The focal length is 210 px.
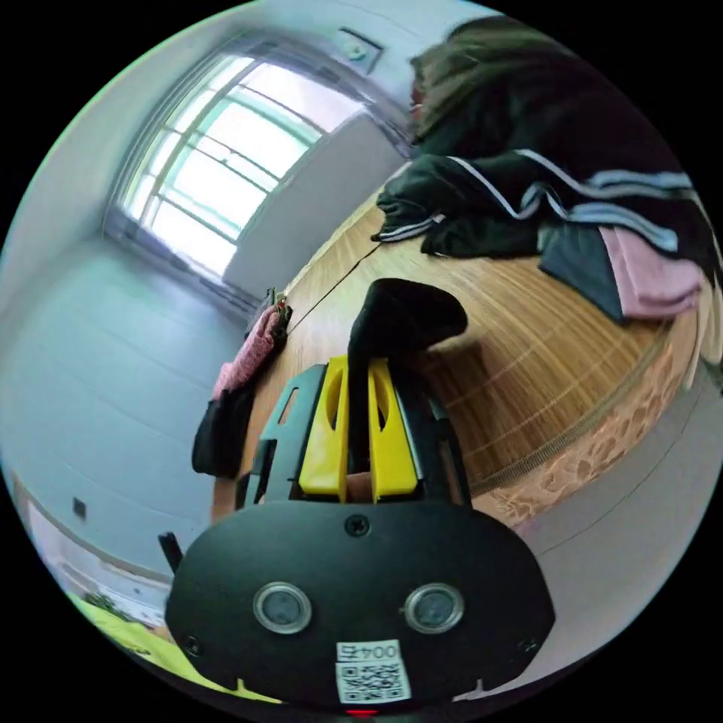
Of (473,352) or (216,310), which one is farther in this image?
(216,310)

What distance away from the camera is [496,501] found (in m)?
0.166

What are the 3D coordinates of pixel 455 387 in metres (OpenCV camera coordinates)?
(0.118, 0.024, 0.254)

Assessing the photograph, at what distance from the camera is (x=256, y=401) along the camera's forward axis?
0.829 metres

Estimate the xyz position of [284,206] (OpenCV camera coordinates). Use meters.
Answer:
(-0.786, -1.605, 1.635)

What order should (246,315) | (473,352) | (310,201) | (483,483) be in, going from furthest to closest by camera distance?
(246,315)
(310,201)
(473,352)
(483,483)

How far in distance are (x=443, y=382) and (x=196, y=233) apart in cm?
288.8

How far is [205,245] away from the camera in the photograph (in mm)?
1770

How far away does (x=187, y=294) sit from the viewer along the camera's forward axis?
5.980ft

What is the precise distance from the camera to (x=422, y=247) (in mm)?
414

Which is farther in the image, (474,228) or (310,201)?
(310,201)

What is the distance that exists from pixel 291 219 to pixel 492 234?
2.144 m

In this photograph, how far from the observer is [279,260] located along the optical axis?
6.598 ft

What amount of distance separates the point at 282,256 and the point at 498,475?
2467mm

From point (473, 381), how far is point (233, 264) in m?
2.632

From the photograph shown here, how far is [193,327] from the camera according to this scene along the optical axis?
5.672 feet

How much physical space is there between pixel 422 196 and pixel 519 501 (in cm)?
59.0

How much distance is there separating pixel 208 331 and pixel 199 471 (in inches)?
69.08

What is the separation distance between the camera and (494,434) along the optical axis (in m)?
0.194

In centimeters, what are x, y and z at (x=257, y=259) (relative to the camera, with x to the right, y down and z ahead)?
(-116.4, -120.3, 196.6)

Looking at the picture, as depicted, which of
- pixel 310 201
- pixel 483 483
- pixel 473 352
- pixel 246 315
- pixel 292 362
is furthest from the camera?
pixel 246 315

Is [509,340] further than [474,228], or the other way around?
[474,228]

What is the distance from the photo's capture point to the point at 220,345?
75.40 inches
